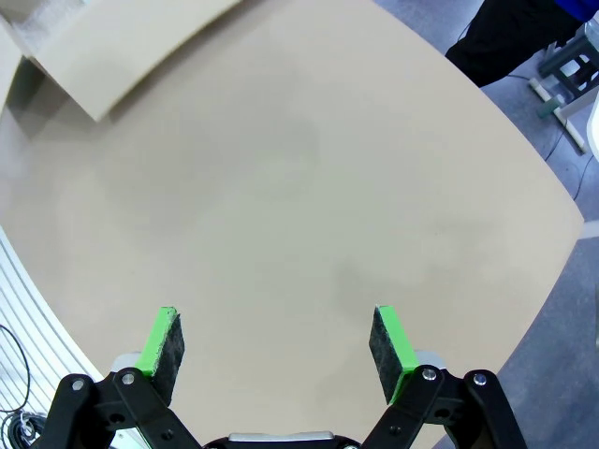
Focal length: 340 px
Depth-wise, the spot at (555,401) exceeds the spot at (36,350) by 845 mm.
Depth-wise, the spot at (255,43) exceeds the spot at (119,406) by 295 mm.
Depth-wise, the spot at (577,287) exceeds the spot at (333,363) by 912 mm.
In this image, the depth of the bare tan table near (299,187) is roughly 361 mm.
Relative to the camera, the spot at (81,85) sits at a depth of 319 mm.
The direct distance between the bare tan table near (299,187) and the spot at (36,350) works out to 401 mm.
